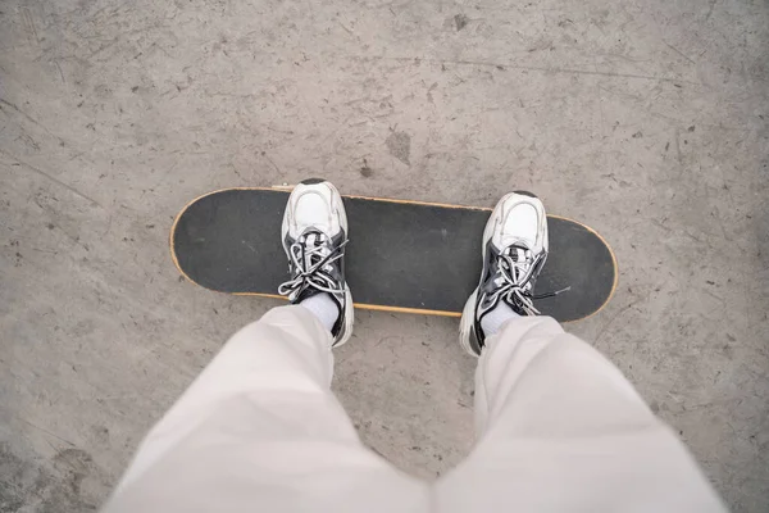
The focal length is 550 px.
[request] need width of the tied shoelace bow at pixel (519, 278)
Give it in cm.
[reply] about 11.9 cm
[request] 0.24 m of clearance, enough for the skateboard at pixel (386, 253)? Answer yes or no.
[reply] yes
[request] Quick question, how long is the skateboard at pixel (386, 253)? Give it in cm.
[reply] about 77.6 cm
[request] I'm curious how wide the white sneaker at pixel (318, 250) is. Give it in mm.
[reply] about 105 mm
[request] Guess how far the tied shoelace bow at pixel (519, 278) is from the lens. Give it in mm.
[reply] about 917 mm
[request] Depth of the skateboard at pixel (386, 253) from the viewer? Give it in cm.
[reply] about 95.8 cm
